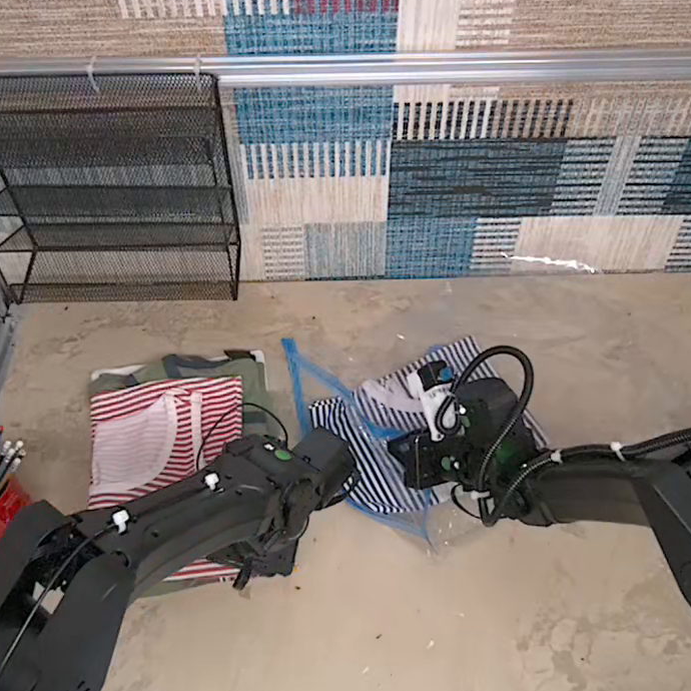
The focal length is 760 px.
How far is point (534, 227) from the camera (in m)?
1.194
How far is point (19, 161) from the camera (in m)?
1.089
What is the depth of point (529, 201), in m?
1.162
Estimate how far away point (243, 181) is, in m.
1.120
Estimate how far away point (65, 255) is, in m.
1.209
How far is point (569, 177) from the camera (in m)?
1.130
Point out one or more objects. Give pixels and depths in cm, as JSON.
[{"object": "black mesh shelf rack", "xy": [92, 180], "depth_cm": 111.2}]
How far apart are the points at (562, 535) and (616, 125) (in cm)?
56.7
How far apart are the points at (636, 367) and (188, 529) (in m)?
0.808
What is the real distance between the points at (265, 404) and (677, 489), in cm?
61.1
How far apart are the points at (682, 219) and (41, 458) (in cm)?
101.9
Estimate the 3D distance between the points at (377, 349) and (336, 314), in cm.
10.9
